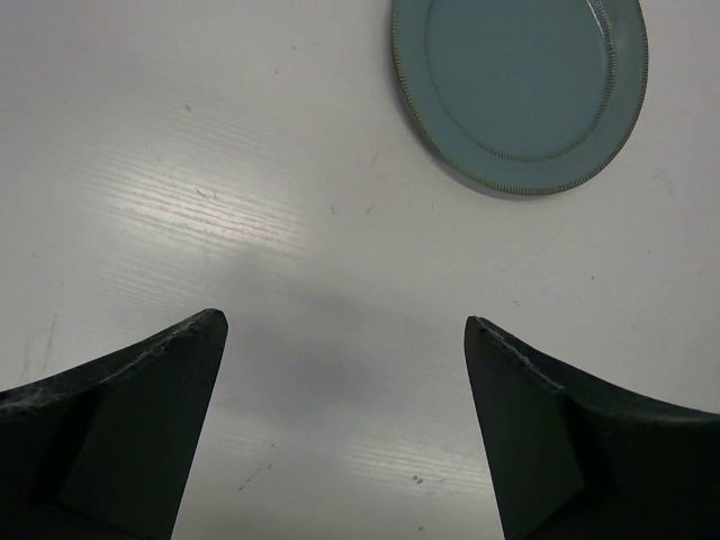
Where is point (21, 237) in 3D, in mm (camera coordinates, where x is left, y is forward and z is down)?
(208, 268, -22)

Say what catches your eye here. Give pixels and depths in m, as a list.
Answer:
- teal plate (520,90): 0.336 m

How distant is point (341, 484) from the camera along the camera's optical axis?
326 millimetres

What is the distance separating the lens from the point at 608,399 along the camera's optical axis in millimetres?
77

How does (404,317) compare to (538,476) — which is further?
(404,317)

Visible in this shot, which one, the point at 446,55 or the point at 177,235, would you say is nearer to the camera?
the point at 177,235

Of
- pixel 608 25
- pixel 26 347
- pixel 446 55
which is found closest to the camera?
pixel 26 347

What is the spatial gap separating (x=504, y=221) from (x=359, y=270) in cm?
12.5

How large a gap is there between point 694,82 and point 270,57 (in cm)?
37.2

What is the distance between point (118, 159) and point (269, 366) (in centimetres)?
16.7

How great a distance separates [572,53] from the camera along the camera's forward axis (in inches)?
13.58

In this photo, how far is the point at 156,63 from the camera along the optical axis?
28.3 centimetres

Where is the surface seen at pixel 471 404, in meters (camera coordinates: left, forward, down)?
(-0.089, 0.350, 0.103)

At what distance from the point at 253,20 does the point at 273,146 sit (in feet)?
0.280

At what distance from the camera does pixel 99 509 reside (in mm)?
82

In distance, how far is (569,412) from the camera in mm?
74

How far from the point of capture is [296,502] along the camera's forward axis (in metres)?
0.318

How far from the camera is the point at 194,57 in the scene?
28.8 cm
